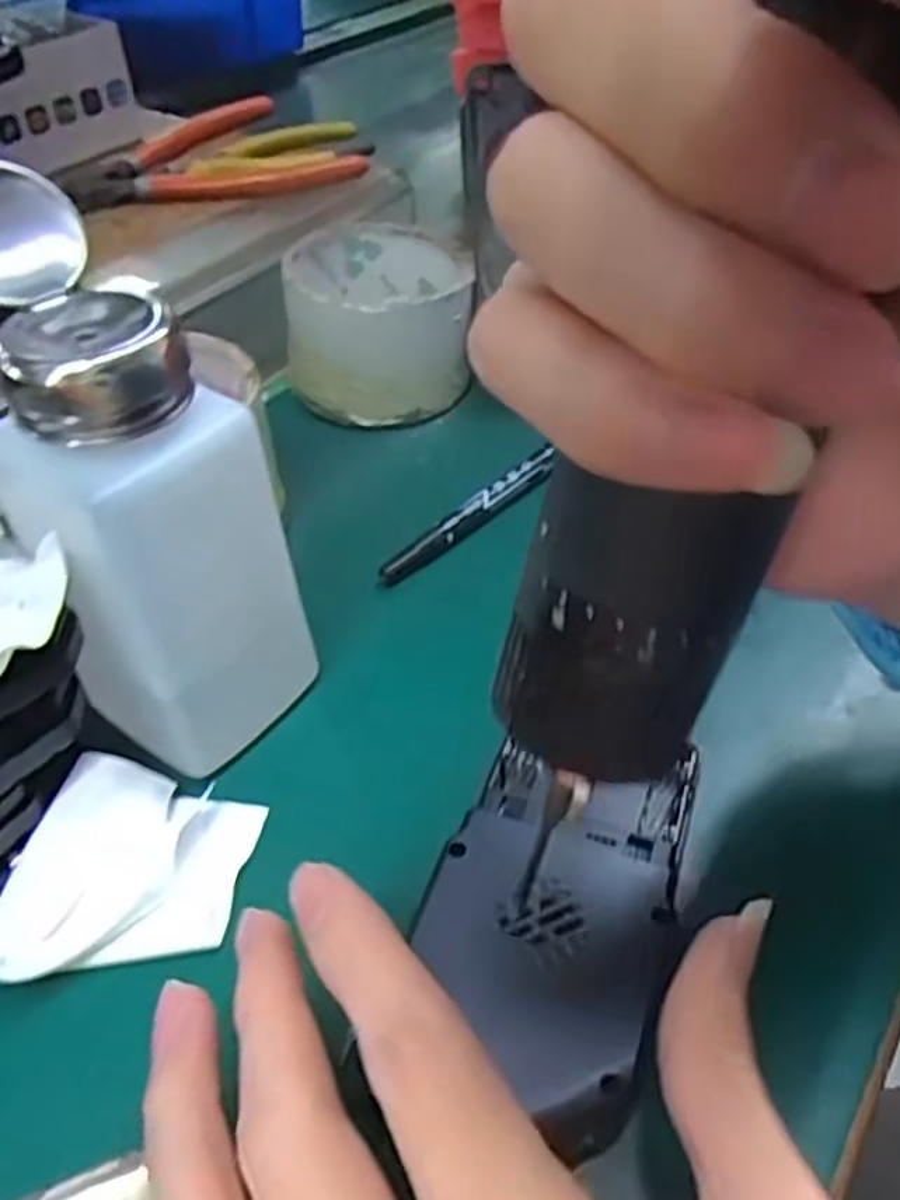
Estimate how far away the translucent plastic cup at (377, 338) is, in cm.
39.4
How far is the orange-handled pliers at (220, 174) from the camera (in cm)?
43.0
